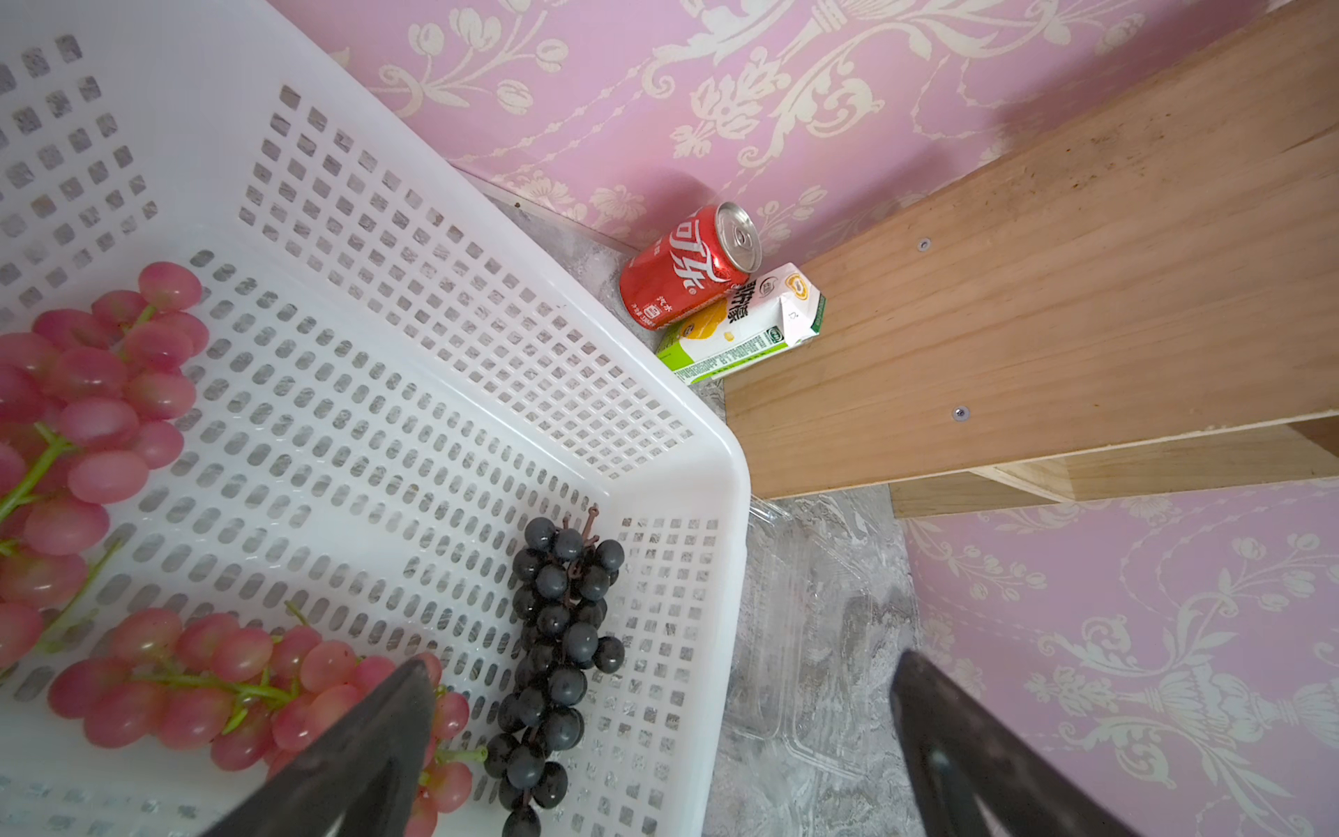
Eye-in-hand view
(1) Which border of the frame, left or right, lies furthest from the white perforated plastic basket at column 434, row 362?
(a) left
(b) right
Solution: b
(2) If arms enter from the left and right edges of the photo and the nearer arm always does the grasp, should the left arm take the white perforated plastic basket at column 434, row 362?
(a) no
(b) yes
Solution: b
